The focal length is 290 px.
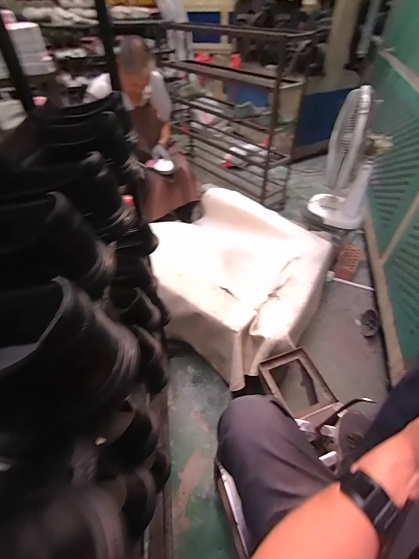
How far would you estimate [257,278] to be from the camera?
1231 mm

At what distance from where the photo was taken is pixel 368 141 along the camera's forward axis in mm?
1283

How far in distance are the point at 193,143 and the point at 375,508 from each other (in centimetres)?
273.8

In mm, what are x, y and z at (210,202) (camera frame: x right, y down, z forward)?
(7, -478, 1774)

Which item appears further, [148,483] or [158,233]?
[158,233]

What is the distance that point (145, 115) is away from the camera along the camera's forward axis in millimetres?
1614

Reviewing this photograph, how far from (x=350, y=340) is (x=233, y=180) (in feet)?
4.818

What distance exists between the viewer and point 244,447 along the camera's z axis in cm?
41.4

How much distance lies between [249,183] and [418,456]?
2.138m

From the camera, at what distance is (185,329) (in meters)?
1.236

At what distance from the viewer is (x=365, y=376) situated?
49.61 inches

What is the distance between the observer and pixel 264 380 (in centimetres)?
100.2

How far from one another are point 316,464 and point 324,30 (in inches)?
105.56

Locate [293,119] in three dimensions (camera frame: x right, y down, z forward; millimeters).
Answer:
(517, -988, 1756)

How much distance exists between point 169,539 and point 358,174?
5.215ft

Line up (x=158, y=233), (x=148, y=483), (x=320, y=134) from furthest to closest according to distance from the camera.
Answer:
(x=320, y=134) > (x=158, y=233) > (x=148, y=483)

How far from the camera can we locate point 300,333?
1.100 m

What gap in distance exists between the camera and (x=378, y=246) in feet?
5.234

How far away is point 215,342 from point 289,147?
7.006 feet

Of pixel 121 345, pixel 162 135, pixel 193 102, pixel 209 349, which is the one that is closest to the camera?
pixel 121 345

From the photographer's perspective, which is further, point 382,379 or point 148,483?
point 382,379

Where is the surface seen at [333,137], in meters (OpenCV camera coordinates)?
(0.580, -0.661, 1.330)

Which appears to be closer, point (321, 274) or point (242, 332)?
point (242, 332)
